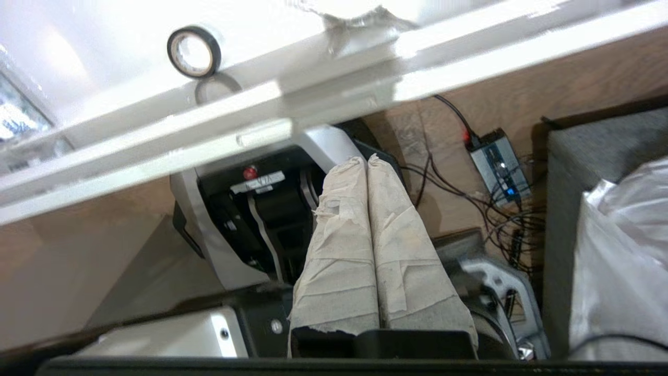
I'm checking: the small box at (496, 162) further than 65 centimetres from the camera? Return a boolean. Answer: true
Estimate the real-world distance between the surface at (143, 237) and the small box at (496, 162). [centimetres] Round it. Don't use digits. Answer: one hundred six centimetres
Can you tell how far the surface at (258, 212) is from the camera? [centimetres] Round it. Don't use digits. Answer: eighty centimetres
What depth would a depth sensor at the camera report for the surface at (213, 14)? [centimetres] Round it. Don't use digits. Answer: thirty-nine centimetres
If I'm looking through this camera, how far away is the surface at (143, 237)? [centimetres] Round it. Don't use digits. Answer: one hundred four centimetres
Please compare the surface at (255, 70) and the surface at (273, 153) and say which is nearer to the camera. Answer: the surface at (255, 70)
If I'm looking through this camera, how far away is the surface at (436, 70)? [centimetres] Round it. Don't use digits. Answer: twenty-five centimetres
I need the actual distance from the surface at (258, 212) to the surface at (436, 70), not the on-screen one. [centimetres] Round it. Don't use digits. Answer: sixty-three centimetres
